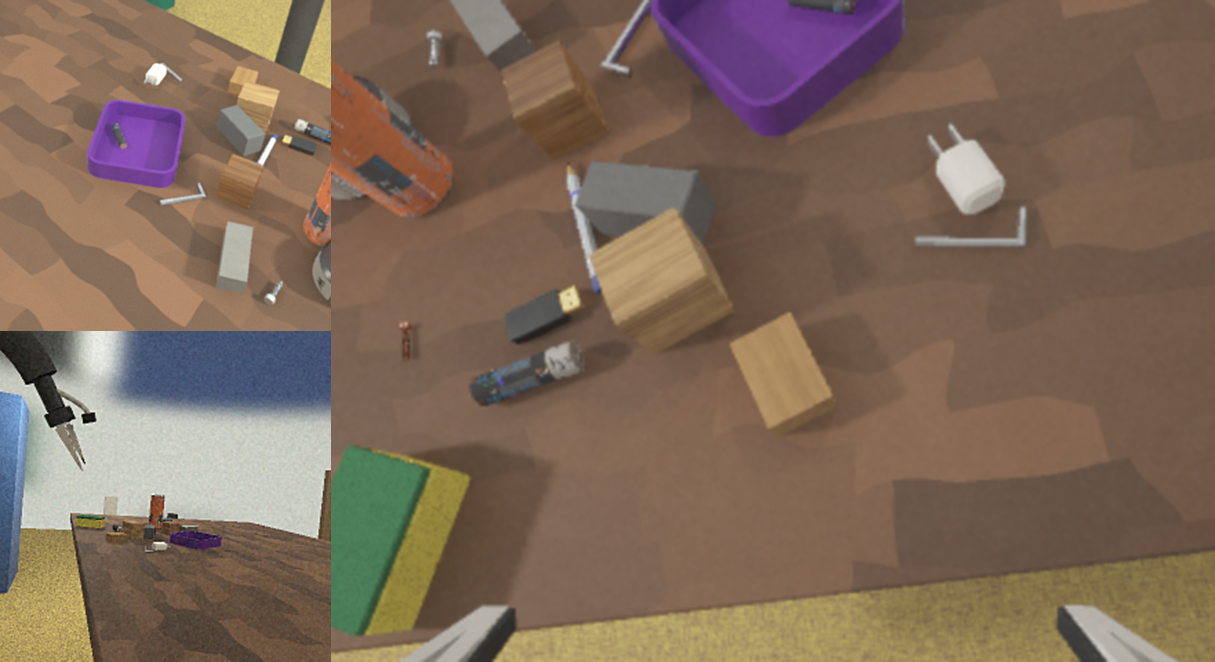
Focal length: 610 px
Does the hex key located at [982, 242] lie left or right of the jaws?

Right

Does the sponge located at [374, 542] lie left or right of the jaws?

Left

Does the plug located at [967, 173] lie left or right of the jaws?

Right

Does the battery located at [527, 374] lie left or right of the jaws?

Left

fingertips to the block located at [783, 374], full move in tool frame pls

Left 0.0 inches; up 0.0 inches; forward 8.2 inches

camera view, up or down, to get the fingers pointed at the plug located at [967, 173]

Up

